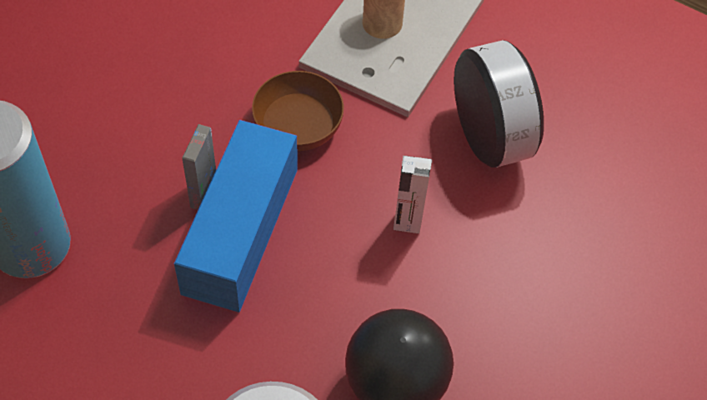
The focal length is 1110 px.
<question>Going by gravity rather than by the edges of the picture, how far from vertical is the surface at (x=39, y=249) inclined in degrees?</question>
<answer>0 degrees</answer>
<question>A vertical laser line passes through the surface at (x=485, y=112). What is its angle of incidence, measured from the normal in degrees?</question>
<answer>90 degrees</answer>
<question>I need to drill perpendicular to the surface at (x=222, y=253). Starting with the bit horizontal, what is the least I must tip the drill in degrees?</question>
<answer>90 degrees</answer>
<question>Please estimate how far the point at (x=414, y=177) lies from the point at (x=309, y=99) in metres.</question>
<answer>0.146 m</answer>
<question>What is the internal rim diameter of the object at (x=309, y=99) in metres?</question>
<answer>0.064 m</answer>
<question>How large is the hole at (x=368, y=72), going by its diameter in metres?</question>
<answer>0.010 m</answer>
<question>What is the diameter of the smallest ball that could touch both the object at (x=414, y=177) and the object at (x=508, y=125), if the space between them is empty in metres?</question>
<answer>0.054 m</answer>
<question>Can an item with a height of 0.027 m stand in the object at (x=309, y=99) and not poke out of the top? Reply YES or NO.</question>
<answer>NO</answer>
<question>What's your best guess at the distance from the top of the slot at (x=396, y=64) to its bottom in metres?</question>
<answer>0.003 m</answer>
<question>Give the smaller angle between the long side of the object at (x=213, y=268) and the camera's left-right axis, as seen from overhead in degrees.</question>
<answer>73 degrees</answer>
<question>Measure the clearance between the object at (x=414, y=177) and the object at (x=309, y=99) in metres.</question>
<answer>0.070 m</answer>
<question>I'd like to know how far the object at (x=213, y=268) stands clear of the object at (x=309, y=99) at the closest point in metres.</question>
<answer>0.006 m</answer>
